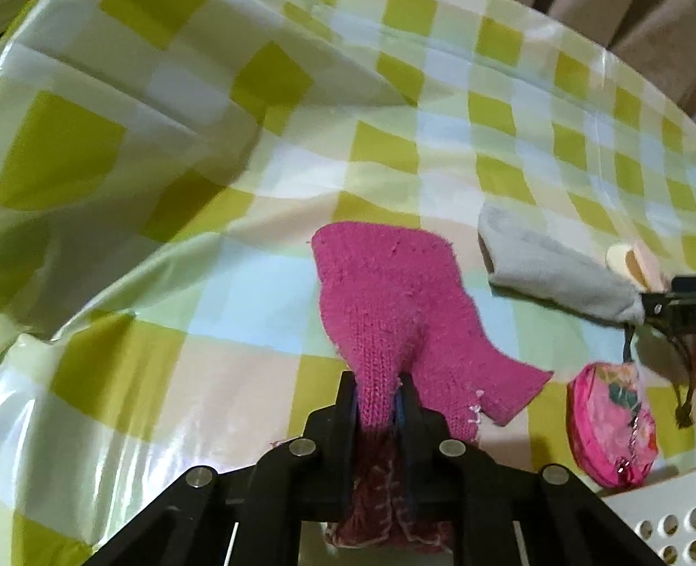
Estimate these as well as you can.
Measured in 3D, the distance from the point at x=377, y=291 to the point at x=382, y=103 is 22.6 centimeters.
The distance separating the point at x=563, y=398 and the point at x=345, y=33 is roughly 36.6 centimeters.
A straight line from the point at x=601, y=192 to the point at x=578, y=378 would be 30.1 centimeters long.
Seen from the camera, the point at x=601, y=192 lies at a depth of 31.4 centimeters.
